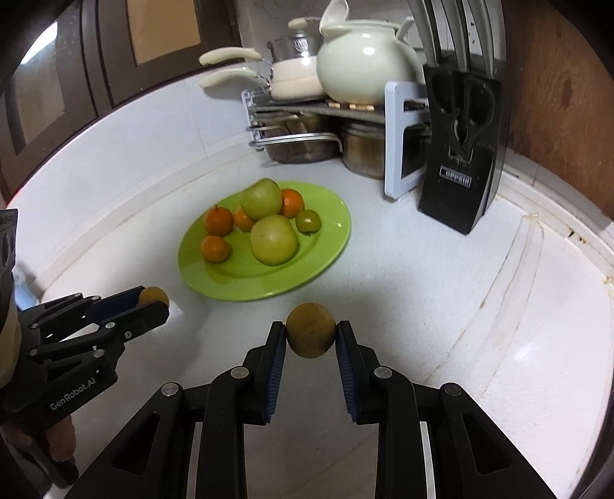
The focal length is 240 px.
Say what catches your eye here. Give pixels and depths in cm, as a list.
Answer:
- small yellow-brown fruit [311, 330]: 10.9 cm

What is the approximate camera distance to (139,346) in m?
0.20

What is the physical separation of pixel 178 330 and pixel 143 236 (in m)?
0.25

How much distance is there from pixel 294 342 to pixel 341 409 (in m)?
0.08

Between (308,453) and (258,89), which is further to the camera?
(258,89)

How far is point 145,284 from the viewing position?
268 millimetres

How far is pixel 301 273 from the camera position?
0.22 meters

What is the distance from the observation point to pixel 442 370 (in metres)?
0.15

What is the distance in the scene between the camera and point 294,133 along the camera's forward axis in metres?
0.39

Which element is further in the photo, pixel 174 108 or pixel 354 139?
pixel 174 108

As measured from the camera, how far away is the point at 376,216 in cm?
30.1

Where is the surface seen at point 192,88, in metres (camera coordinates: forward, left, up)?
(0.369, 0.262, 0.390)

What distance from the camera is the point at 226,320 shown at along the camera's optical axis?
216mm

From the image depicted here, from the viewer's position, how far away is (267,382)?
2.94 inches

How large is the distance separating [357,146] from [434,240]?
19.9 centimetres

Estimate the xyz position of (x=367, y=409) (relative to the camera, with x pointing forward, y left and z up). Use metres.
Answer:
(0.063, -0.018, -0.046)

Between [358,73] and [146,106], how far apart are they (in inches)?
17.22
